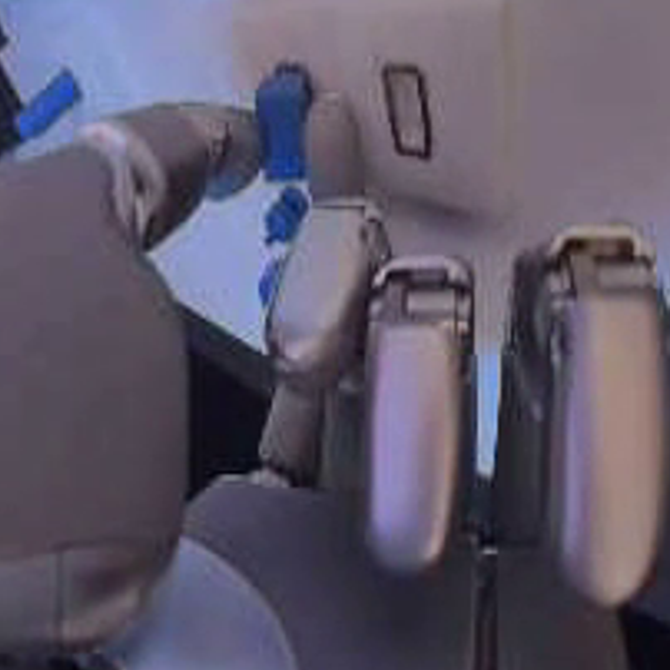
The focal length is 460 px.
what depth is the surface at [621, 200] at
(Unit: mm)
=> 101 mm
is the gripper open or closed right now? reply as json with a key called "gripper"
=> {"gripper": "closed"}
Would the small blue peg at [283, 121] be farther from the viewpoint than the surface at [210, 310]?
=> no
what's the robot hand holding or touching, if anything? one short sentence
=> it's pinching a small blue piece between its thumb and a finger.
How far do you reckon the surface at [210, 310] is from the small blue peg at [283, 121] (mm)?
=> 231 mm
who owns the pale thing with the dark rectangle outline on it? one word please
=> unknown
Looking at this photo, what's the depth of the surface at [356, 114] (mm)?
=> 121 mm
